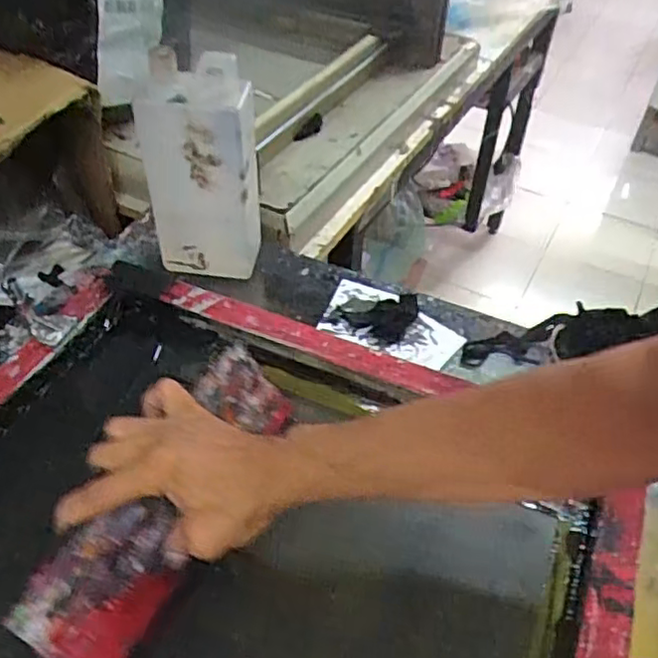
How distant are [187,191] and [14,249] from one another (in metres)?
0.287

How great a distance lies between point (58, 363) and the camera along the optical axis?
0.536 metres

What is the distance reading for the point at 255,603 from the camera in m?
0.438

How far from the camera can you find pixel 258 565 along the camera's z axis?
17.88 inches

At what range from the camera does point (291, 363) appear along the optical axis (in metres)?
0.563

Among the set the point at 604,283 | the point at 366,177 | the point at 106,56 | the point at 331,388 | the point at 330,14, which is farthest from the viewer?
the point at 604,283

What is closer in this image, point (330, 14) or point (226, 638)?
point (226, 638)

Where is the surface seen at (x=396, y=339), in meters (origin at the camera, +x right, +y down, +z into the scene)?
(0.065, 0.010, 0.610)

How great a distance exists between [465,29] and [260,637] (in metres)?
1.203

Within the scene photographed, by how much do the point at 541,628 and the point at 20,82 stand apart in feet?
2.433

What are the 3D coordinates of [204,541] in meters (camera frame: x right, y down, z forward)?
(-0.076, 0.130, 0.389)

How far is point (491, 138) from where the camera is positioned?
150.5cm

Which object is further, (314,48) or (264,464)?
(314,48)

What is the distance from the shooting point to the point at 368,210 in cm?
87.2

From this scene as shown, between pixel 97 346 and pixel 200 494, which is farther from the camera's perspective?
pixel 97 346

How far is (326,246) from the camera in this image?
802mm

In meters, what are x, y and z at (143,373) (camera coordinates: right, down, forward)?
(-0.167, 0.040, 0.572)

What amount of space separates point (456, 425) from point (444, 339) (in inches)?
9.47

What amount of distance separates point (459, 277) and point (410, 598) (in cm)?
151.3

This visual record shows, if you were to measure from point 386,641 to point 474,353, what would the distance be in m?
0.275

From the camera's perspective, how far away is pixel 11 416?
0.503 m

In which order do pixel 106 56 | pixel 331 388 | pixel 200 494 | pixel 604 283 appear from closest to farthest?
pixel 200 494 < pixel 331 388 < pixel 106 56 < pixel 604 283

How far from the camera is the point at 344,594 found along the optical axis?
0.449 m
